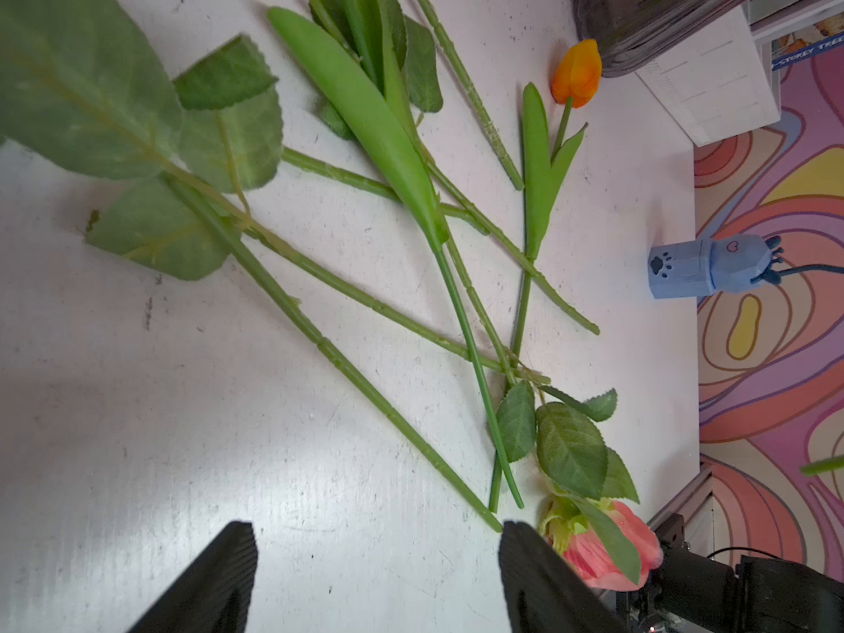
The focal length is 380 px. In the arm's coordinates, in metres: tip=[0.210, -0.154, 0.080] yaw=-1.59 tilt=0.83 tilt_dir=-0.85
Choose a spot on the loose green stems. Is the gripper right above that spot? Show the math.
Loose green stems: at (345, 366)
Where the gripper would land: (264, 474)
Error right in the image ≈ 0.036 m
Error up in the image ≈ 0.039 m
Image right, in the arm's axes = (cos(yaw), sin(yaw)) = (cos(-1.59), sin(-1.59)) = (-0.019, -1.000)
Image up, in the arm's axes = (-sin(yaw), cos(yaw)) = (1.000, -0.019)
Move = error right × image right + error up × image up = 0.036 × (-0.019, -1.000) + 0.039 × (1.000, -0.019) = (0.038, -0.037) m
Target = tip + move = (0.210, -0.154) + (0.038, -0.037) = (0.248, -0.191) m
Distance to move = √(0.038² + (-0.037)²) = 0.053 m
Lined up (within 0.02 m)? 0.053 ≥ 0.02, so no
